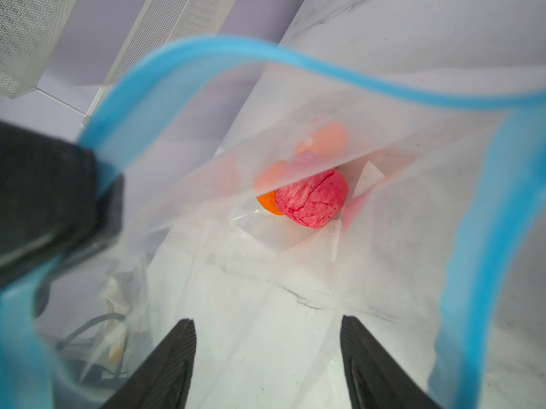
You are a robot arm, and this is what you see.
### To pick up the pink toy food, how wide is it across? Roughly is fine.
46 mm

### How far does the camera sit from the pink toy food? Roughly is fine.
209 mm

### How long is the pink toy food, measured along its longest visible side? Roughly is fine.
66 mm

